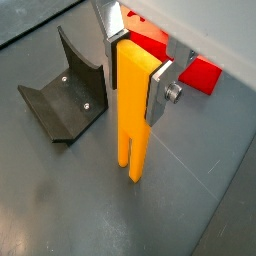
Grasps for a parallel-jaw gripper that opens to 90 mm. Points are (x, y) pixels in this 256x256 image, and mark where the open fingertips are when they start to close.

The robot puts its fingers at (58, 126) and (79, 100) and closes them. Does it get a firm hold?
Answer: No

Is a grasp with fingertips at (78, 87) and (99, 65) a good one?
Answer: Yes

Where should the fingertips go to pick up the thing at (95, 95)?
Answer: [[64, 64], [82, 50]]

